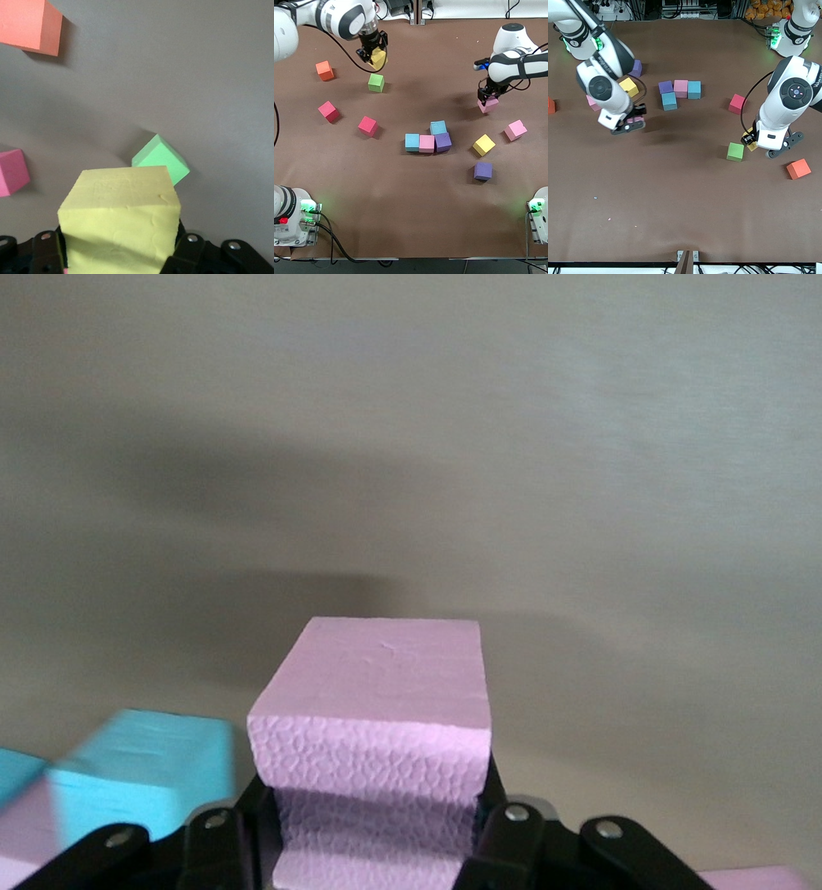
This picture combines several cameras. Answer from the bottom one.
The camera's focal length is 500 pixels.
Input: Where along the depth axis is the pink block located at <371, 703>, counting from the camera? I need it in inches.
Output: The pink block located at <371, 703> sits about 4.8 inches away.
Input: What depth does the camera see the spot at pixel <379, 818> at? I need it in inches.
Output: About 4.9 inches from the camera.
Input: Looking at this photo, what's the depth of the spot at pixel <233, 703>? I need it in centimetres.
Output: It's 27.5 centimetres away.
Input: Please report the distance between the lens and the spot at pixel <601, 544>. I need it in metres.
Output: Its depth is about 0.238 metres.
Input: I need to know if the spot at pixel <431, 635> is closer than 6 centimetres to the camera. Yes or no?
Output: No
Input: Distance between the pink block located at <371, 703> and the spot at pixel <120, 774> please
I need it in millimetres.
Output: approx 174 millimetres
